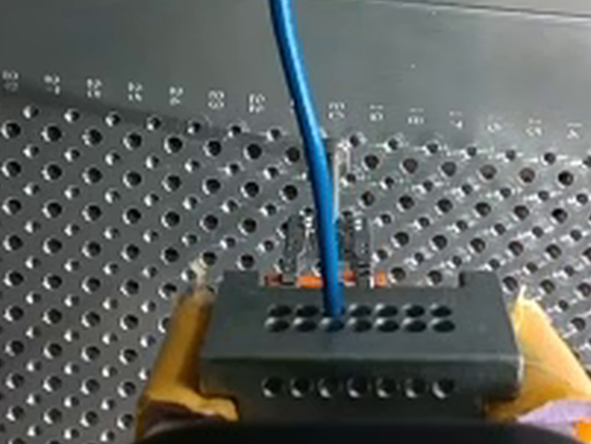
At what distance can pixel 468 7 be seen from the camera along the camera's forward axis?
42.0cm

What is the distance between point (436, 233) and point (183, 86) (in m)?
0.149

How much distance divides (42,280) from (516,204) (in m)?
0.250

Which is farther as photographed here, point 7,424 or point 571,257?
point 7,424

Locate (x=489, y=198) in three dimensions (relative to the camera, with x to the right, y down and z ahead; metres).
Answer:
(0.100, -0.012, 0.450)

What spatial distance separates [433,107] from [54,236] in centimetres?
20.6

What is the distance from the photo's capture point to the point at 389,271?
1.529 feet

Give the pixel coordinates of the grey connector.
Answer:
(363, 339)

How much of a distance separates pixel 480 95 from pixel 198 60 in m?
0.140

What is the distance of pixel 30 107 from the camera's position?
445 millimetres

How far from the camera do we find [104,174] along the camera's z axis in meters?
0.454

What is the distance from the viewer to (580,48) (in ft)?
1.387

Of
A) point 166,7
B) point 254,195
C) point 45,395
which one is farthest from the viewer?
point 45,395

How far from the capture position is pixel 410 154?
0.444 m

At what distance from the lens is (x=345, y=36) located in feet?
1.399

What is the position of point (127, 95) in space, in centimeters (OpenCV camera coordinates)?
(-8.2, -6.2, 44.1)

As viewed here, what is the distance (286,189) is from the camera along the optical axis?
1.499 feet

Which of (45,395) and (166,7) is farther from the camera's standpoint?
(45,395)

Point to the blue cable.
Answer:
(289, 45)
